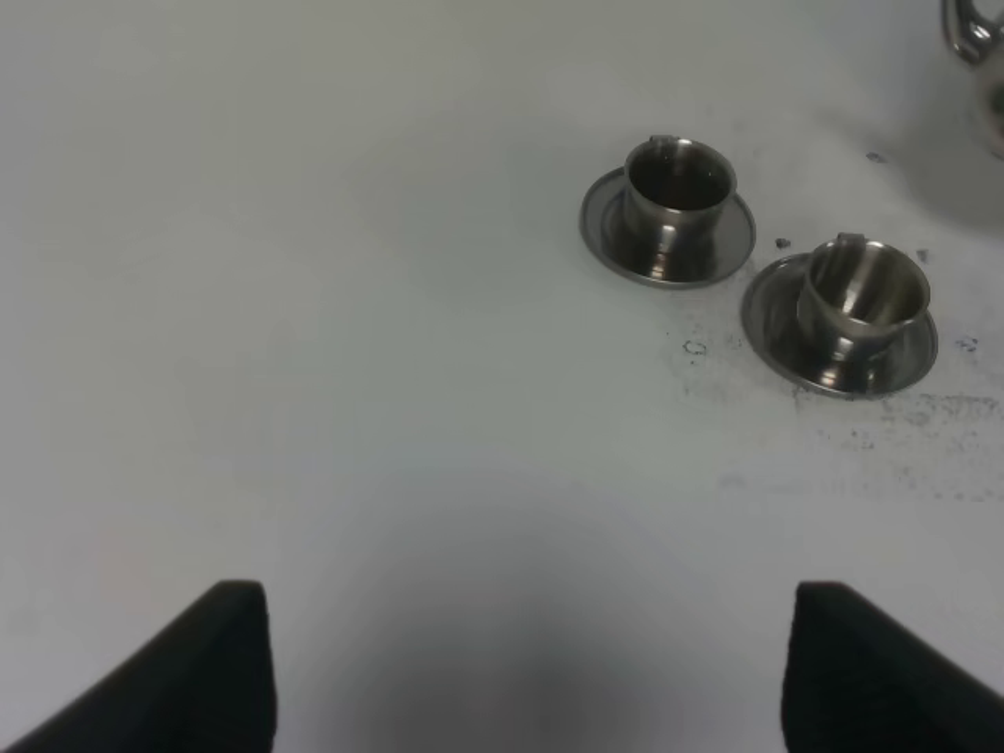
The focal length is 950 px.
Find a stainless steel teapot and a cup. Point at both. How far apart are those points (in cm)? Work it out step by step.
Stainless steel teapot: at (974, 38), depth ≈ 46.3 cm
Cup: at (866, 291), depth ≈ 46.7 cm
Difference across the image ≈ 13.2 cm
Depth difference = 46.7 − 46.3 = 0.4 cm
Straight-line distance = √(difference across the image² + depth difference²) = √(13.2² + 0.4²) = 13.2 cm
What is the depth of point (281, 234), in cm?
50.0
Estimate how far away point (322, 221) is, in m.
0.509
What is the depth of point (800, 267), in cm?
48.8
